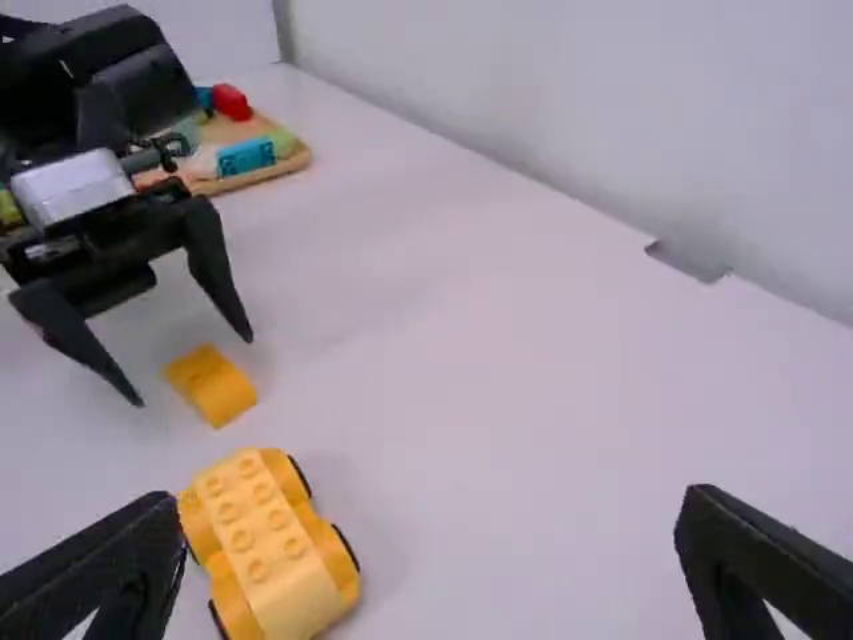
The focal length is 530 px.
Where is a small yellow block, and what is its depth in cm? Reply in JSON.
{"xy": [220, 392], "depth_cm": 31.4}
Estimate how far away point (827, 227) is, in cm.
39.0
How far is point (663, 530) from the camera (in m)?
0.27
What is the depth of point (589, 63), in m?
0.48
